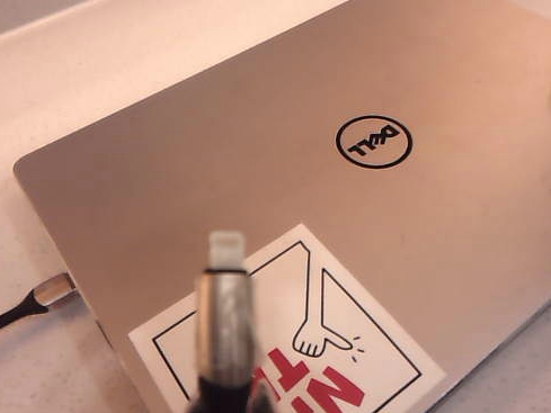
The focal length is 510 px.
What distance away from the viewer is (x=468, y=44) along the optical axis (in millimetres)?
317

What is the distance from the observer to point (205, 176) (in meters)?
0.262

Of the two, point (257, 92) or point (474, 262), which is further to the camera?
point (257, 92)

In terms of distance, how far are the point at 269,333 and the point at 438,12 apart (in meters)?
0.251

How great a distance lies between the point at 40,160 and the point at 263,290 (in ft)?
0.481

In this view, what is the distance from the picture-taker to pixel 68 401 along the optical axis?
21.8 centimetres

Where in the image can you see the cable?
[227, 317]

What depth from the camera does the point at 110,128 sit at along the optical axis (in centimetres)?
28.8

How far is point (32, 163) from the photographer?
276 mm

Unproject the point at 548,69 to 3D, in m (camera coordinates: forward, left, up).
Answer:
(0.298, -0.160, 0.081)

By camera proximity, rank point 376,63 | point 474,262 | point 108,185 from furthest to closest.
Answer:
point 376,63 > point 108,185 > point 474,262

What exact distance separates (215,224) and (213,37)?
7.39 inches

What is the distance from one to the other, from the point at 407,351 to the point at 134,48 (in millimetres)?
287

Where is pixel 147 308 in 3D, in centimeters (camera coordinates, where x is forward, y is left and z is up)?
(21.7, 5.4, -4.3)

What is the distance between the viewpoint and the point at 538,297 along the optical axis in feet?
0.693

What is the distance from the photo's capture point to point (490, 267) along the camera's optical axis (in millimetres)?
220

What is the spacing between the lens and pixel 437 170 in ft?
0.837

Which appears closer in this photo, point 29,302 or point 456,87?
point 29,302
